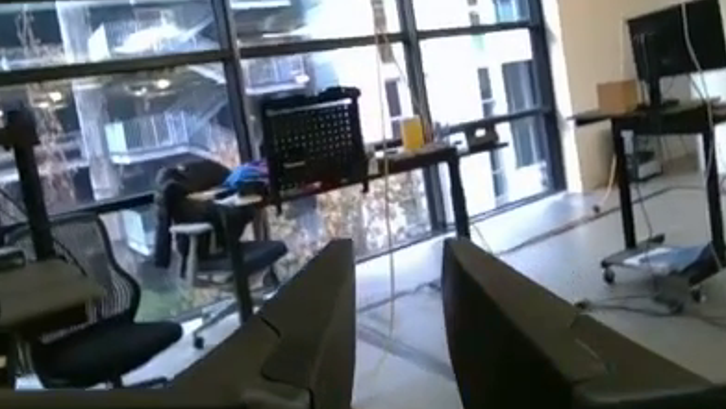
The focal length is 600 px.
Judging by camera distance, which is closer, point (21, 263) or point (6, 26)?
point (21, 263)

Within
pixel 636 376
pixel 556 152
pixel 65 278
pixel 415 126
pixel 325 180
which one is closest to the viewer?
pixel 636 376

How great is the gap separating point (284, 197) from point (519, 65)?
11.205ft

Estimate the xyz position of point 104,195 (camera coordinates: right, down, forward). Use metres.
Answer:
(-1.542, -0.058, 3.535)

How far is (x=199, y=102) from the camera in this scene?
380.9 centimetres

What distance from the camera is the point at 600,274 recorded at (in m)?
3.901

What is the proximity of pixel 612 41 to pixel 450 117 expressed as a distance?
1627 millimetres

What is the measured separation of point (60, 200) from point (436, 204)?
107.55 inches

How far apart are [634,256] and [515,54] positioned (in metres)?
2.194

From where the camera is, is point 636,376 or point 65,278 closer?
point 636,376

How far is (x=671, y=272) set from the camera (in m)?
3.507

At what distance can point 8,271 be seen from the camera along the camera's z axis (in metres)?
1.526

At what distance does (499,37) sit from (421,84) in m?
0.969

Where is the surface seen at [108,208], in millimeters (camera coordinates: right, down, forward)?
(-1525, 19, 3554)

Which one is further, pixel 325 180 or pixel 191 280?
pixel 191 280

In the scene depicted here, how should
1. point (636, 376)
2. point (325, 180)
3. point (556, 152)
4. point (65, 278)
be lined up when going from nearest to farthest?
1. point (636, 376)
2. point (65, 278)
3. point (325, 180)
4. point (556, 152)

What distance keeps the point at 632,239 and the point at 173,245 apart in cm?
304.6

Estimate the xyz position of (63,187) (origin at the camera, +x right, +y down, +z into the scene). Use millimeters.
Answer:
(-1731, -98, 3414)

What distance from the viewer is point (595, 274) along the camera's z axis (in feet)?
12.835

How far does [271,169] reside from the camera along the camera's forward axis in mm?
2609

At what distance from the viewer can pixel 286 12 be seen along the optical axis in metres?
4.041

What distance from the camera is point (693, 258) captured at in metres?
3.661

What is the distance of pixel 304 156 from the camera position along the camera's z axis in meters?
2.698
